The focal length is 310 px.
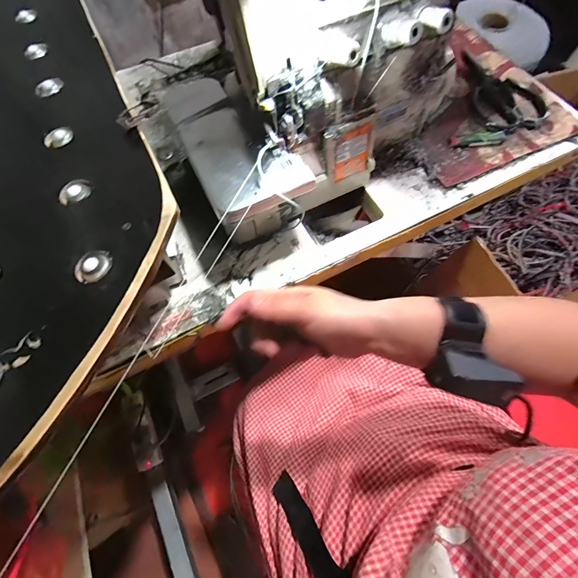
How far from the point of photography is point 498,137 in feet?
1.529

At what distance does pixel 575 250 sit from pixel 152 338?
36.11 inches

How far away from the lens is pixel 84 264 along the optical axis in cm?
29.3

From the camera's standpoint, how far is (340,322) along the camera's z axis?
0.257 meters

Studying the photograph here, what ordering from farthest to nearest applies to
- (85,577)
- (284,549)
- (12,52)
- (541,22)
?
(541,22), (85,577), (12,52), (284,549)

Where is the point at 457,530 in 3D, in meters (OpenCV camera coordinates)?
(0.109, 0.157, 0.203)

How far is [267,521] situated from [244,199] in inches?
17.67

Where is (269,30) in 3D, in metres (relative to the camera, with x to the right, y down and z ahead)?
(-0.017, -0.223, 0.271)

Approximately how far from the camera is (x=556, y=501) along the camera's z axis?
17.8cm

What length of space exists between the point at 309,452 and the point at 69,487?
0.481 meters

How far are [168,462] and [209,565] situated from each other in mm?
277

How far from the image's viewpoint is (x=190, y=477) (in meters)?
0.940

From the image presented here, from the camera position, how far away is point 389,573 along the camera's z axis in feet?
0.704

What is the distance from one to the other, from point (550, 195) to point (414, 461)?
87.9 centimetres

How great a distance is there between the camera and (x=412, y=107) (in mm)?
415

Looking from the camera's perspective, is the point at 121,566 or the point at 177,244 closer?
the point at 177,244

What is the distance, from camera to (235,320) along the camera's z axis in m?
0.285

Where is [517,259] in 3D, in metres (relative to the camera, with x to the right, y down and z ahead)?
(0.548, -0.070, 0.753)

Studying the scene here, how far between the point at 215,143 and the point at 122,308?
21.9 cm

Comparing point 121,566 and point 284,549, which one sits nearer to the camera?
point 284,549

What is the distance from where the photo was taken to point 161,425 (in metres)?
0.946

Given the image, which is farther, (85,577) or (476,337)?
(85,577)

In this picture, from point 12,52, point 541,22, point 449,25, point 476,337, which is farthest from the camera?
point 541,22
